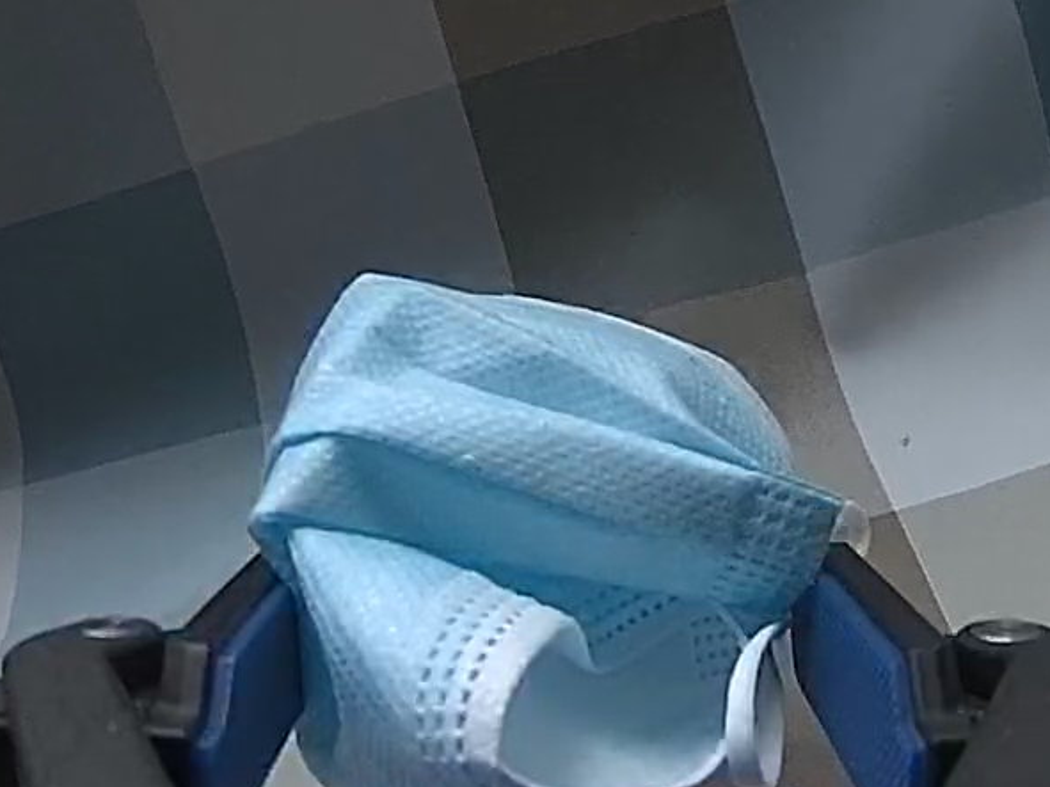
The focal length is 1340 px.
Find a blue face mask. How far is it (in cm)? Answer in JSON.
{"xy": [546, 539], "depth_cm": 12.7}
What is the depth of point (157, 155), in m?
0.286
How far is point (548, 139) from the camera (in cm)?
29.2
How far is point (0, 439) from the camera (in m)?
0.297
